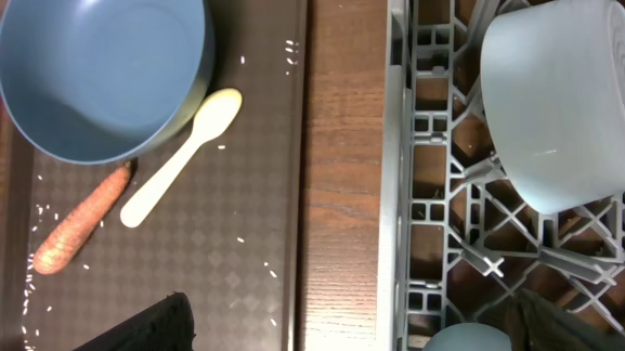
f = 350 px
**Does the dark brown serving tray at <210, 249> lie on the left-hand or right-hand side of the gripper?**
Left.

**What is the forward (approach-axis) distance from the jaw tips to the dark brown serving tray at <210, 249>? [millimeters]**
Approximately 190 mm.

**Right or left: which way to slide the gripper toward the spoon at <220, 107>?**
Left.

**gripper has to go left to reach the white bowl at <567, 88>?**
No.

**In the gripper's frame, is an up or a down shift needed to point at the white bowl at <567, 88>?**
Up.

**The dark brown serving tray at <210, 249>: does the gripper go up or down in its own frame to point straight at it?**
Down.

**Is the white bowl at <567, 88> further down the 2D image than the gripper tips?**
No.

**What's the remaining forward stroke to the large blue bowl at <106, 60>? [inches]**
Approximately 11.2 in.

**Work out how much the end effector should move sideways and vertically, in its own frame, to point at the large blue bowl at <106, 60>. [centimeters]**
Left 23.0 cm; up 4.9 cm.

